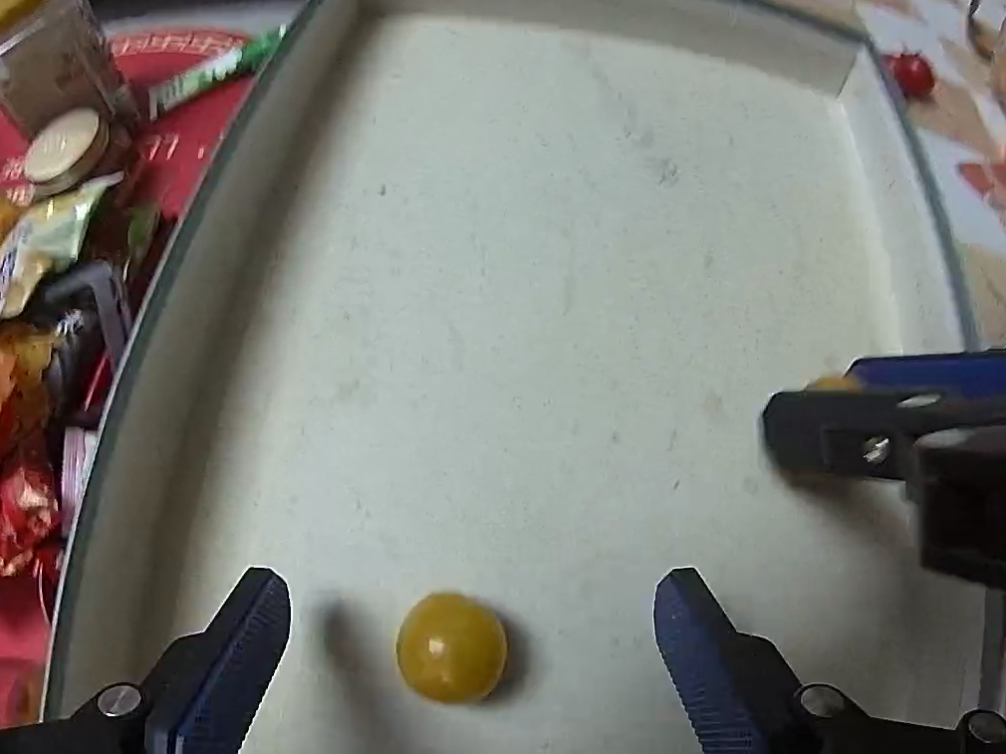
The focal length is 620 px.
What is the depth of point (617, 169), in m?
0.18
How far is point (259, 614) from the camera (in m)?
0.10
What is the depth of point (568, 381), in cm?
15.3
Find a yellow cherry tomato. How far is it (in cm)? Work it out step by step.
Pixel: (451, 648)
Edges: (401, 624), (501, 674)
Size in the image = √((501 - 401)² + (674 - 624)²) = 112 px
Physical size ≈ 2.3 cm
Distance = focal length · physical size / size in the image = 620 · 2.3 / 112 = 12.7 cm
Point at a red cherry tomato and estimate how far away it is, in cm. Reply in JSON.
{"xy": [910, 73], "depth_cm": 20.0}
